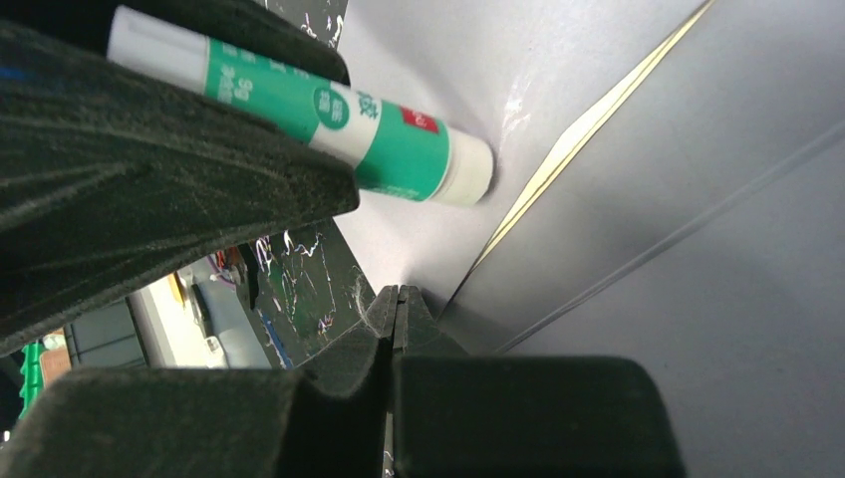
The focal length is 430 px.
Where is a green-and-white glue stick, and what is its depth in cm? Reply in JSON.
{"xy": [421, 161], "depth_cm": 8.6}
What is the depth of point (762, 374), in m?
0.070
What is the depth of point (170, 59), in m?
0.062
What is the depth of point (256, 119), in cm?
6.6
